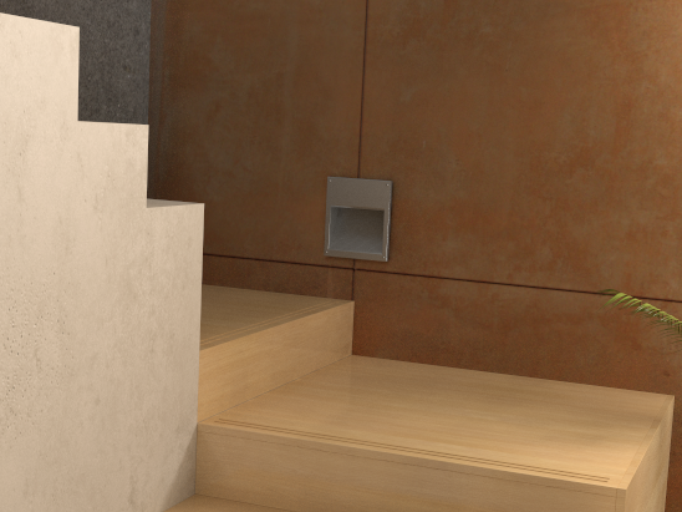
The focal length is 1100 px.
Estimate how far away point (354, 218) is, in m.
3.576
